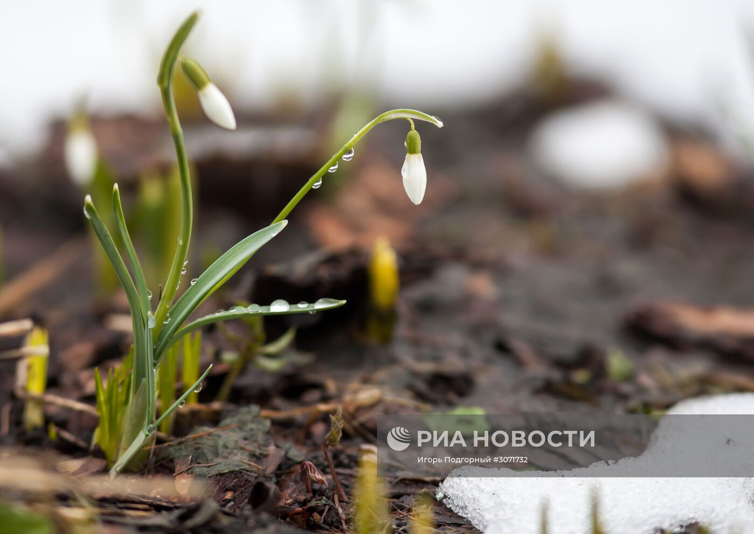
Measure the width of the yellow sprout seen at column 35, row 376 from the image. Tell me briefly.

Somewhere near 0.7 centimeters.

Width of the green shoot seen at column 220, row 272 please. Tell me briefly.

7.7 centimeters wide.

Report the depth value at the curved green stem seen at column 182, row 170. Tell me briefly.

23.3 centimeters.

